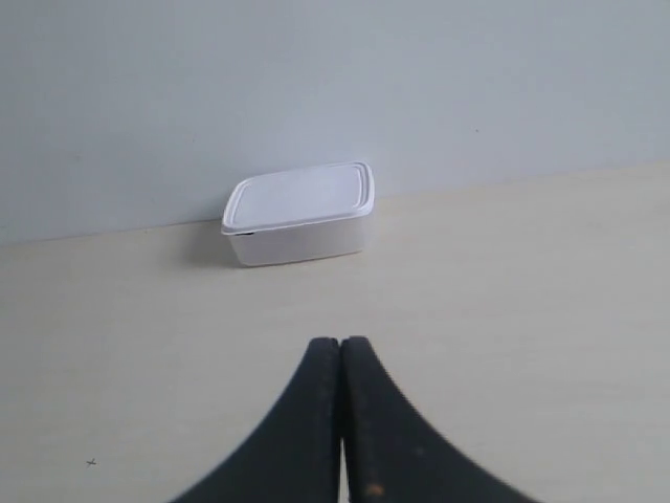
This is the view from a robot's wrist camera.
### Find the true width of the white container.
[A] 342 mm [B] 1189 mm [C] 184 mm [D] 638 mm
C

### Estimate how far from the lens the white container is.
[A] 616 mm [B] 290 mm [C] 137 mm
A

